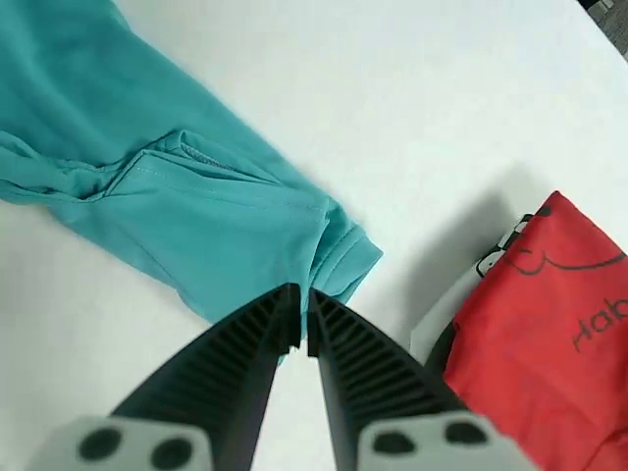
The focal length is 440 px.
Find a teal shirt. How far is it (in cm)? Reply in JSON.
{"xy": [148, 176], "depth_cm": 26.8}
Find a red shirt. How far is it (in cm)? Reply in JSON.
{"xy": [549, 333], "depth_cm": 26.9}
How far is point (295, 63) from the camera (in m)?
0.29
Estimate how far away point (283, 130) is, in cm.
29.0
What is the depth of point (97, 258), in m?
0.27
